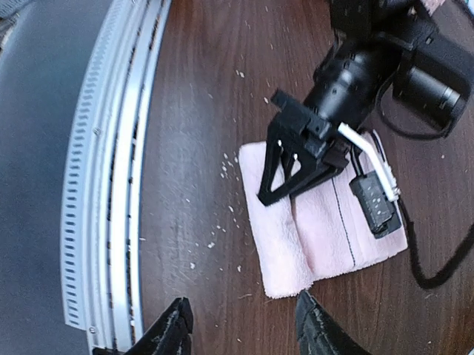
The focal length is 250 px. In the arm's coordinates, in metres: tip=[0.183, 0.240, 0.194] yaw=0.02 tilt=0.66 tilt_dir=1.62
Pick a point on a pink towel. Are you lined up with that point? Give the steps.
Pink towel: pixel (312, 238)
Spot straight below the gripper: (248, 265)
Offset right in the picture ~ 0.067 m
Offset up in the picture ~ 0.028 m
Picture right, in the arm's axes = (cos(yaw), sin(yaw)) = (cos(0.02), sin(0.02)) = (1.000, 0.020)
Picture up, in the arm's axes = (-sin(yaw), cos(yaw)) = (-0.020, 1.000)
Move = offset right * picture right + offset up * picture up = 0.067 * (1.000, 0.020) + 0.028 * (-0.020, 1.000) = (0.066, 0.029) m
New position = tip + move = (0.183, 0.240) + (0.066, 0.029) = (0.249, 0.269) m
Distance to move = sqrt(0.066**2 + 0.029**2) = 0.072 m
Lined up (within 0.02 m)? 0.072 >= 0.02, so no
